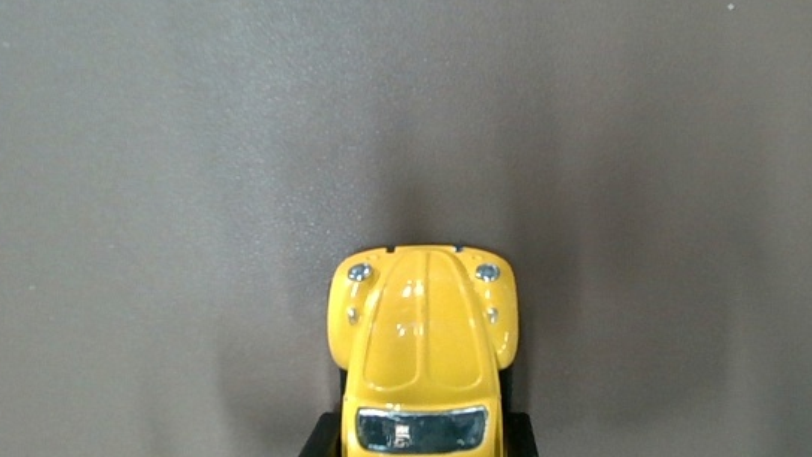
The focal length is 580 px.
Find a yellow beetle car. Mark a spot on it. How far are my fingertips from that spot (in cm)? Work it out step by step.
Where the fingertips would meet: pixel (423, 443), depth ≈ 16.4 cm
Yellow beetle car: pixel (423, 315), depth ≈ 13.6 cm
Forward = object depth − fingertip depth = 13.6 − 16.4 = -2.8 cm
Right of the fingertips ≈ 0.2 cm
Down from the fingertips ≈ -4.1 cm
Straight-line distance = √(forward² + right² + down²) = √((-2.8)² + 0.2² + (-4.1)²) = 5.0 cm
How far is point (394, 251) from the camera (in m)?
0.15
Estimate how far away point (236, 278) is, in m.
0.15
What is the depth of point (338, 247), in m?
0.15
